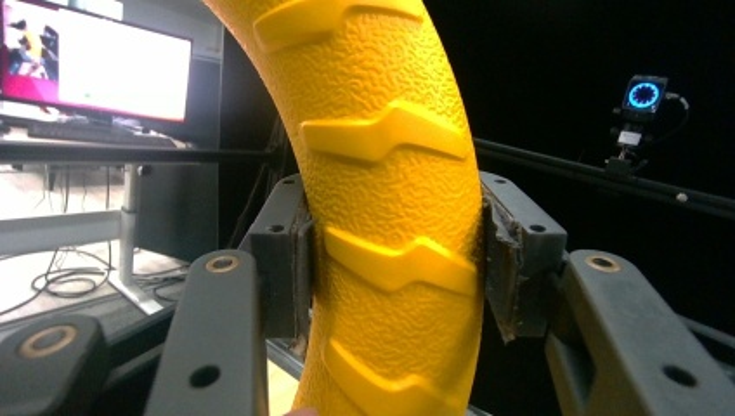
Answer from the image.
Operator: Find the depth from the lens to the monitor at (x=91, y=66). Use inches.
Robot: 55.9in
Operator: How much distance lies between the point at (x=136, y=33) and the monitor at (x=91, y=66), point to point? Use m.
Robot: 0.212m
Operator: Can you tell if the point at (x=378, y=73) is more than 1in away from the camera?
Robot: yes
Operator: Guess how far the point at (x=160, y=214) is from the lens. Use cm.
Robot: 200.7cm
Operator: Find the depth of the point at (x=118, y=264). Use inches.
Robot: 74.2in
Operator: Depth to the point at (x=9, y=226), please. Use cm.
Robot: 136.9cm
